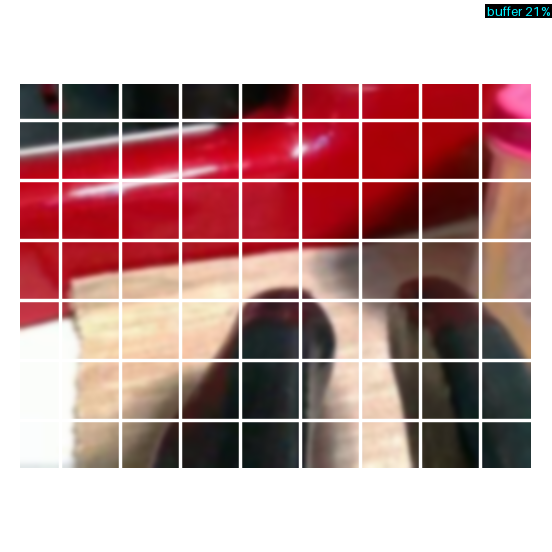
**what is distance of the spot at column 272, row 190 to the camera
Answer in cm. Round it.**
18 cm

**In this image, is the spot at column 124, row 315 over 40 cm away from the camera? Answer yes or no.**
no

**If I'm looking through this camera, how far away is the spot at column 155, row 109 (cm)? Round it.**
19 cm

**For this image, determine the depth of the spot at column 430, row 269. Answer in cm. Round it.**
19 cm

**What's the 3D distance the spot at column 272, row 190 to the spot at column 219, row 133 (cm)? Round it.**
2 cm

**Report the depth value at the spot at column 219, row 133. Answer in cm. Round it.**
18 cm

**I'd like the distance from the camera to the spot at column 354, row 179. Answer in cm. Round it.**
19 cm

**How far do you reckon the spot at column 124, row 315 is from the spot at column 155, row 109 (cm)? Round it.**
6 cm

